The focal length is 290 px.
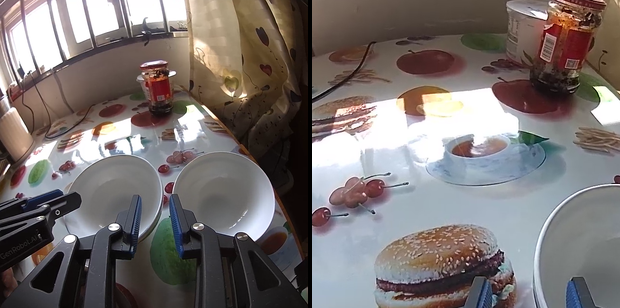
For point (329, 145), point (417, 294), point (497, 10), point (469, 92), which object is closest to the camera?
point (417, 294)

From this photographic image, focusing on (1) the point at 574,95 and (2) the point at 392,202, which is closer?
(2) the point at 392,202

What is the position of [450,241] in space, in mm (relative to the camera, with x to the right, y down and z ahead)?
(-12, 61, 198)

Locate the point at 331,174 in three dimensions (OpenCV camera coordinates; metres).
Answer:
(-0.122, 0.013, 0.240)

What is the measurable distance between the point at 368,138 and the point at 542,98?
0.679 ft

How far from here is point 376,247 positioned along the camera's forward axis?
0.192 meters

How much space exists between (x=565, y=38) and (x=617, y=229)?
0.236 meters

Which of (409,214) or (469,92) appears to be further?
(469,92)

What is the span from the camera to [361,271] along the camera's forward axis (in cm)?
17.8

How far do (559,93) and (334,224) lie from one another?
0.290m

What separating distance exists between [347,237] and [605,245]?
17.6cm

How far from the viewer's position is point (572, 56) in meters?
0.309

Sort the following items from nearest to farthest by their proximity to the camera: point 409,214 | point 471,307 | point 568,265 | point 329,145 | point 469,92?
point 471,307 < point 568,265 < point 409,214 < point 329,145 < point 469,92

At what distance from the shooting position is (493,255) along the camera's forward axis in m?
0.190

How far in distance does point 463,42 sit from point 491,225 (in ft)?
1.156

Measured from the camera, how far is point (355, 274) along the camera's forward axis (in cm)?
17.6

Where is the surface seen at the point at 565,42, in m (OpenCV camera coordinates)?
(0.105, -0.131, 0.300)

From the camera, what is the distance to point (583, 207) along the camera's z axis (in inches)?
5.42

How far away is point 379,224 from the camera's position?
0.205 metres

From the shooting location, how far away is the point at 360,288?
0.169m

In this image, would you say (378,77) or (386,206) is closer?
(386,206)

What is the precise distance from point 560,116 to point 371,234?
23.7cm

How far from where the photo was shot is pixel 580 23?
0.920ft
